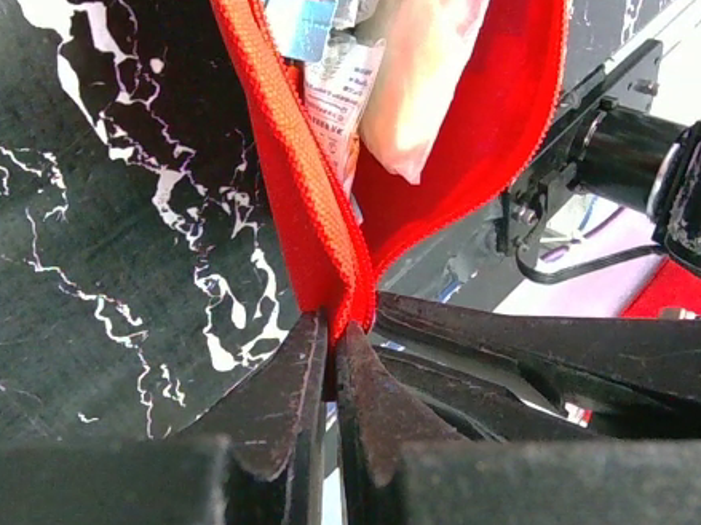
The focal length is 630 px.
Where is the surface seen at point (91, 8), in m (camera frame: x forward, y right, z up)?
(0.163, -0.069, 0.068)

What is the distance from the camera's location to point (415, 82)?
0.526ft

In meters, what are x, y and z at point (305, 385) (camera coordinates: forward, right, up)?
(0.098, -0.007, -0.019)

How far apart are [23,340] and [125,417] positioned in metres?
0.059

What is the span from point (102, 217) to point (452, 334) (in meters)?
0.115

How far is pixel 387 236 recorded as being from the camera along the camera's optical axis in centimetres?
16.7

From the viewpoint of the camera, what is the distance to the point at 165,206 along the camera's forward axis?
0.208 metres

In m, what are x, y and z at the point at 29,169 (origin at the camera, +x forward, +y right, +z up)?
(0.170, -0.089, 0.026)

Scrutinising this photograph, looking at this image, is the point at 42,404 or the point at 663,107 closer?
the point at 42,404

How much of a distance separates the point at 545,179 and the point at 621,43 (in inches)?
4.52

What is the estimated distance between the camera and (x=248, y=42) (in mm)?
113

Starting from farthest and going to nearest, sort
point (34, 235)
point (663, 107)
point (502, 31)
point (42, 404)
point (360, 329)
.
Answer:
point (663, 107) > point (42, 404) > point (34, 235) > point (502, 31) > point (360, 329)

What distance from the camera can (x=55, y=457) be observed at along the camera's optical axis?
33mm

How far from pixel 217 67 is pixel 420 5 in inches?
2.92

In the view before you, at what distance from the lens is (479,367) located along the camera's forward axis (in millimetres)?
150

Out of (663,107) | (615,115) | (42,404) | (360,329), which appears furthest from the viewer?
(663,107)

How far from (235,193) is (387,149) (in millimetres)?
81

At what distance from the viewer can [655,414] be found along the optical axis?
0.129 meters

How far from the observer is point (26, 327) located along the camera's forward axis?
0.623ft

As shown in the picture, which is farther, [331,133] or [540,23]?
[331,133]

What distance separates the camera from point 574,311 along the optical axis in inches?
23.94

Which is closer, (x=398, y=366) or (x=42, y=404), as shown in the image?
(x=398, y=366)

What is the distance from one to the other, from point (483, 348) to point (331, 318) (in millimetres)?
37
